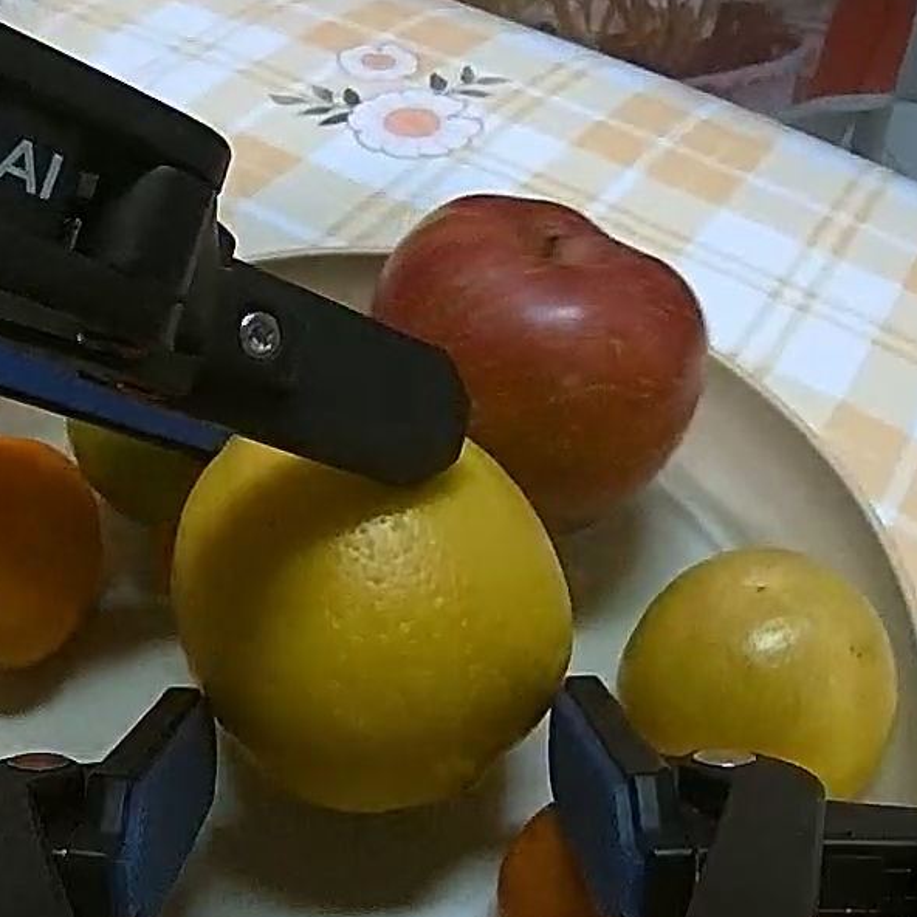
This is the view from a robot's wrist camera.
Wider than 100 millimeters? I mean the lemon near <370, 637>.
Answer: no
How much distance separates the camera from the red apple? (Unit: mm) A rough figure will do. Digits only.
Answer: 183
What's the distance between the plate near <301, 916> and the red apple near <576, 343>? (Unit: mm) A rough figure will do. Digits only.
Answer: 102
Which is closest to the camera between the plate and the lemon near <370, 637>?
Answer: lemon
